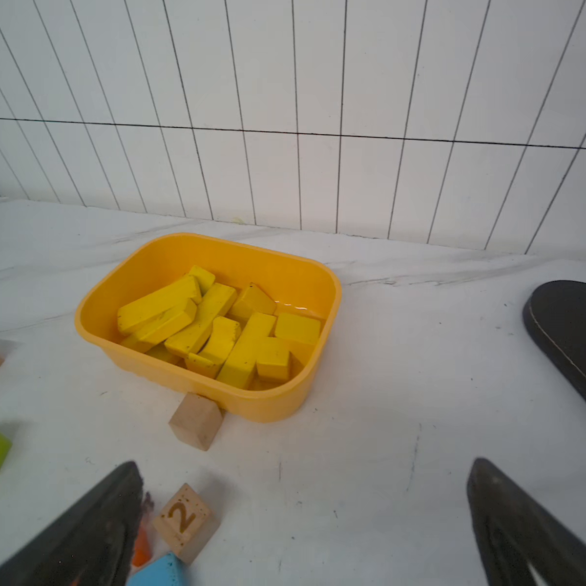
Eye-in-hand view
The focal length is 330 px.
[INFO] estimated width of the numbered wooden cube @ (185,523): 4 cm
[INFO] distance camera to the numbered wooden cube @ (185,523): 22 cm
